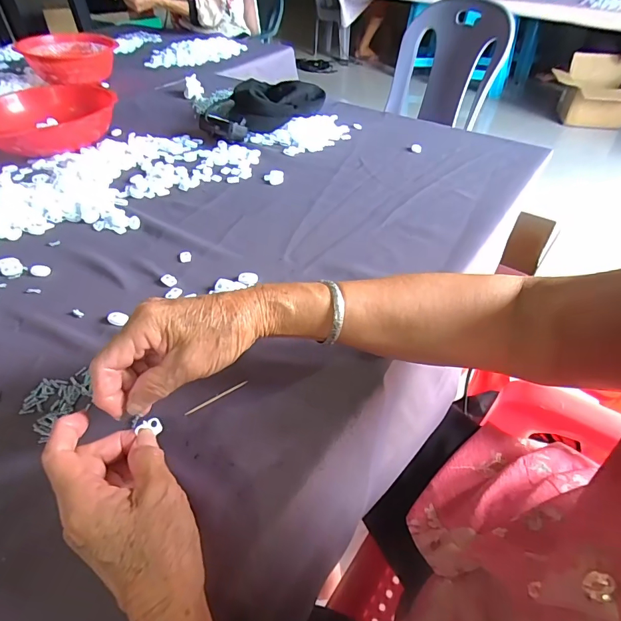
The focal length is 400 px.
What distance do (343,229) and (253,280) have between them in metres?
0.164

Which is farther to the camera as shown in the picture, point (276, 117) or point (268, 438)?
point (276, 117)

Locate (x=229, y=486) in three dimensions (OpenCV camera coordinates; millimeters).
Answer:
(-63, 135, 310)

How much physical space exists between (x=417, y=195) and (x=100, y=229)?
0.469 meters

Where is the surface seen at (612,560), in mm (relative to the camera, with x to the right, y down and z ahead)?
(132, 109, 177)

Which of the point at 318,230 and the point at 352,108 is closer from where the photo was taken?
the point at 318,230

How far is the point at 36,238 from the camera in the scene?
547mm

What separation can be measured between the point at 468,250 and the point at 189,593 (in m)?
0.469

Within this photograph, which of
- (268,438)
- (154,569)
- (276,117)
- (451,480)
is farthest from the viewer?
(276,117)

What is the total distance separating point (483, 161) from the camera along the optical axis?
72.7cm

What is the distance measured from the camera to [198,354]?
28.1cm

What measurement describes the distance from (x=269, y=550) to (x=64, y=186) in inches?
23.36

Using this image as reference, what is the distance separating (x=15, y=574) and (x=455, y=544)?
30.4 centimetres

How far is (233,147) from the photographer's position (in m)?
0.726

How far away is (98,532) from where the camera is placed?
8.85 inches

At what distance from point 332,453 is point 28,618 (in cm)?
22.3

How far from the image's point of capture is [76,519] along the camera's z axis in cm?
22.7

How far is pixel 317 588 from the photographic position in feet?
1.045

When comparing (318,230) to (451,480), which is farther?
(318,230)

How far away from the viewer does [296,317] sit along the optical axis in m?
0.307

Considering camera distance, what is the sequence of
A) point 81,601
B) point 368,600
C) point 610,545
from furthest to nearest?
point 368,600 → point 81,601 → point 610,545

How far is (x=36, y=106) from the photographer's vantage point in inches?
30.13

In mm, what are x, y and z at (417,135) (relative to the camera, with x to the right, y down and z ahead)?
(210, -343, 793)
